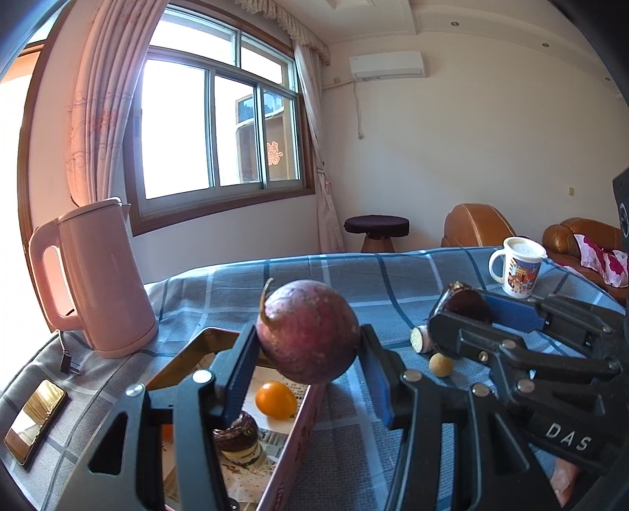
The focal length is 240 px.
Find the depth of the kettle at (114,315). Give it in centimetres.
26.6 centimetres
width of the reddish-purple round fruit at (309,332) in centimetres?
4.6 centimetres
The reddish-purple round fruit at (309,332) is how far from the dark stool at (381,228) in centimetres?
201.0 centimetres
